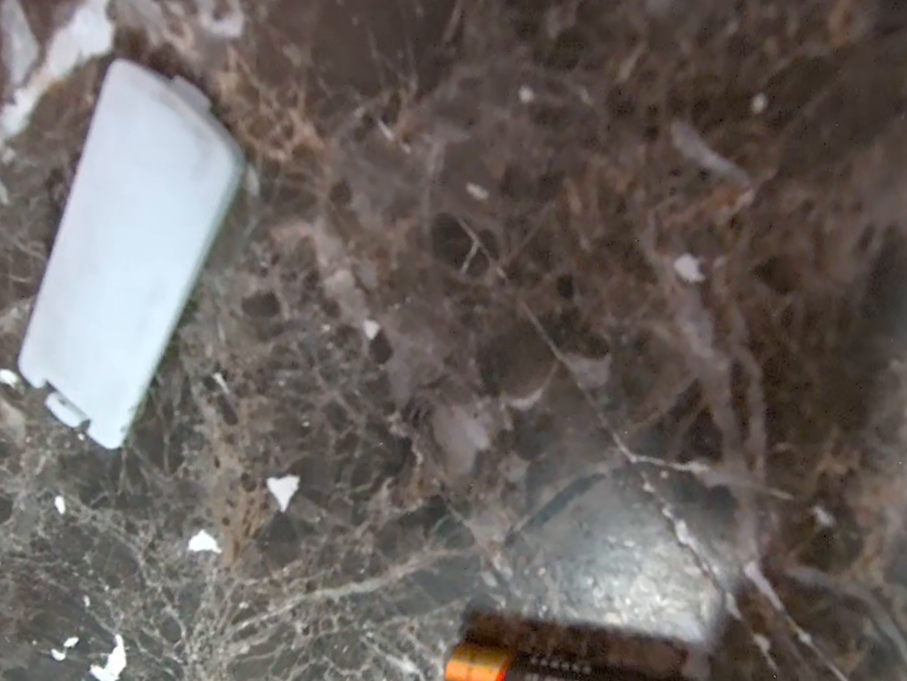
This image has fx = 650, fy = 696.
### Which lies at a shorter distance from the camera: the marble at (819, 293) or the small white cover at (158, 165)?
marble

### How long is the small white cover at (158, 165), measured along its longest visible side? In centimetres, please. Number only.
6.3

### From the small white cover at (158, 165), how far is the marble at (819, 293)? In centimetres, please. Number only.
9.8

